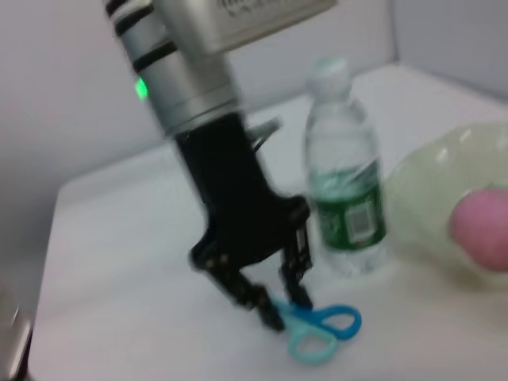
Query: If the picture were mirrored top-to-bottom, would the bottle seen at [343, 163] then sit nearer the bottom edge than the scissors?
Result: yes
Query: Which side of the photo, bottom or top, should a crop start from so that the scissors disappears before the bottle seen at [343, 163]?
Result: bottom
